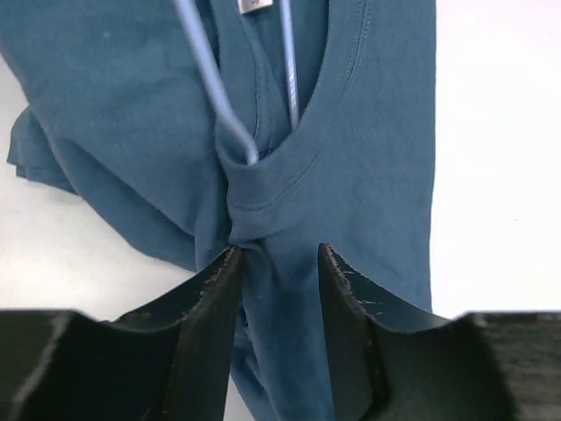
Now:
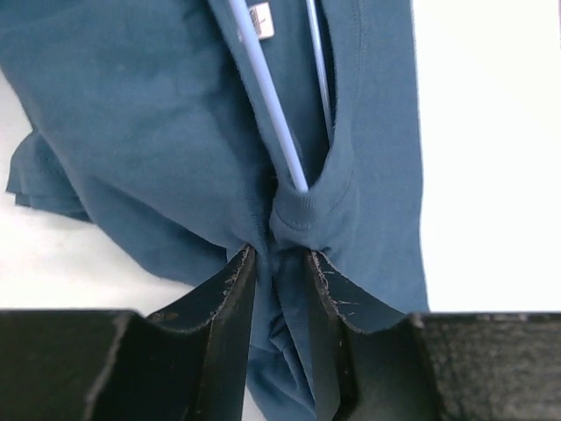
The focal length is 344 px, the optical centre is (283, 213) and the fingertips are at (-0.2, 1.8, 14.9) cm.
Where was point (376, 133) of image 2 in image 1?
[374, 117]
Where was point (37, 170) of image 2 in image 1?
[32, 141]
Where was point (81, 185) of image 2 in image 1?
[63, 156]
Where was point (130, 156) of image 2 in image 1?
[107, 129]
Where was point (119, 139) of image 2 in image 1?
[97, 109]
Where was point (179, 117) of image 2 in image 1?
[164, 91]
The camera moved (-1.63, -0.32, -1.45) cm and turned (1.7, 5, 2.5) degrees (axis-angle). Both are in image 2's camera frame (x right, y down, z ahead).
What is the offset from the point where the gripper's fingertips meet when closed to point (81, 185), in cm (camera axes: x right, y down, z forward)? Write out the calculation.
Match in image 1: (63, 156)
Lens distortion: small
With the camera's turn undone = (63, 156) rotated by (-1.7, -5, -2.5) degrees = (17, 174)
Parallax in x = 17 - 81 = -64 px
Pixels from centre = 17 - 283 = -266 px
Depth = (focal length · move right - pixels from centre · move ahead) / parallax = (344 · (-1.63) - (-266) · (-1.45)) / (-64) = (-560.72 - 385.7) / (-64) = -946.42 / (-64) = 14.8 cm
Right of the camera = (x - centre x) · depth / focal length = (81 - 283) · 14.8 / 344 = -8.7 cm
Down from the camera = (y - centre y) · depth / focal length = (185 - 213) · 14.8 / 344 = -1.2 cm
Offset = (right, down, depth) - fingertips = (-8.7, -1.2, 14.8) - (-0.2, 1.8, 14.9) = (-8.5, -3.0, -0.1) cm
Would closing now pinch that exact spot? no
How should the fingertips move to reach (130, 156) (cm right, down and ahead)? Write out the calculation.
Match in image 1: (107, 129)
Lens distortion: small
With the camera's turn undone = (107, 129) rotated by (-1.7, -5, -2.5) degrees = (65, 144)
Parallax in x = 65 - 130 = -65 px
Pixels from centre = 65 - 283 = -218 px
Depth = (focal length · move right - pixels from centre · move ahead) / parallax = (344 · (-1.63) - (-218) · (-1.45)) / (-65) = (-560.72 - 316.1) / (-65) = -876.82 / (-65) = 13.5 cm
Right of the camera = (x - centre x) · depth / focal length = (130 - 283) · 13.5 / 344 = -6.0 cm
Down from the camera = (y - centre y) · depth / focal length = (156 - 213) · 13.5 / 344 = -2.2 cm
Offset = (right, down, depth) - fingertips = (-6.0, -2.2, 13.5) - (-0.2, 1.8, 14.9) = (-5.8, -4.0, -1.4) cm
Would closing now pinch that exact spot? no
